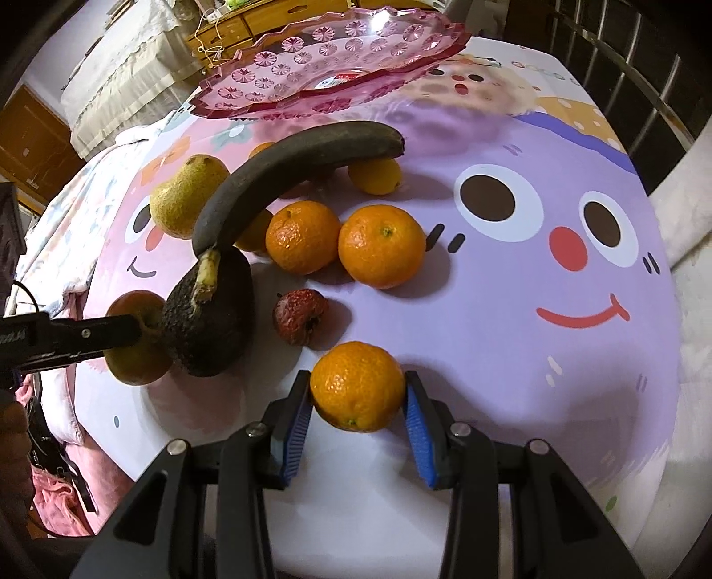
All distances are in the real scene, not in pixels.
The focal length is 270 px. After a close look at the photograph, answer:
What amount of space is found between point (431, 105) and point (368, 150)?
0.131 metres

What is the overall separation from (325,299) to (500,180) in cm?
14.8

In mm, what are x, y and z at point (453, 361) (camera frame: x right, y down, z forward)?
(52, 29, 138)

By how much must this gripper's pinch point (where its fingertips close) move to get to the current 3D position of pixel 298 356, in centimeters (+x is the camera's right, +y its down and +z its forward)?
(-3.6, -0.7, 2.7)

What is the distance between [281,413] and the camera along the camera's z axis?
0.087 metres

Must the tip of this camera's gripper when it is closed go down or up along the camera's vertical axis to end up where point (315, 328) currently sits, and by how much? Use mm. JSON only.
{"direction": "up", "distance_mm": 24}

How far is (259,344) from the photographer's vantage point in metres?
0.164

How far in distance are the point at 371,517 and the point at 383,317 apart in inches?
4.71

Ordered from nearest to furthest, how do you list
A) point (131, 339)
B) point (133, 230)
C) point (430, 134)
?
point (131, 339), point (430, 134), point (133, 230)

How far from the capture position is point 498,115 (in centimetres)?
17.7

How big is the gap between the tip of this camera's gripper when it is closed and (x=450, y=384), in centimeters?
4.9

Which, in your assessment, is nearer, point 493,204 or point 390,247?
point 390,247

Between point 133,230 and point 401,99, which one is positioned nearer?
point 401,99

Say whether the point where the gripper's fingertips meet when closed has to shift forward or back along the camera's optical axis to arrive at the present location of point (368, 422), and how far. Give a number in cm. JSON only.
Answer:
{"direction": "back", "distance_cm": 3.3}

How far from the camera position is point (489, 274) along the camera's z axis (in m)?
0.146

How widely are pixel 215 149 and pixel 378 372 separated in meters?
0.295

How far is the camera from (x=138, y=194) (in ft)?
0.858

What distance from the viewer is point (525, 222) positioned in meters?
0.149

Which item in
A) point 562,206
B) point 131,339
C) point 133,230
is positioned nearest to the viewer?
point 131,339

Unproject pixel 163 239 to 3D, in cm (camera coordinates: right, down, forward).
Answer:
(-19.3, -6.7, 21.5)

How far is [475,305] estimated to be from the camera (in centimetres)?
14.3

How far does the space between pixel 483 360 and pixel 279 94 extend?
0.323 meters

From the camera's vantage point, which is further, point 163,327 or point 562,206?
point 562,206

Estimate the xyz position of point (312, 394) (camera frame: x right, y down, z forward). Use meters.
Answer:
(-0.018, 0.036, 0.106)

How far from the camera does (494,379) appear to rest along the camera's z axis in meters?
0.131

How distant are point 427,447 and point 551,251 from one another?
0.483 ft

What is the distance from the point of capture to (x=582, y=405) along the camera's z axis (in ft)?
0.371
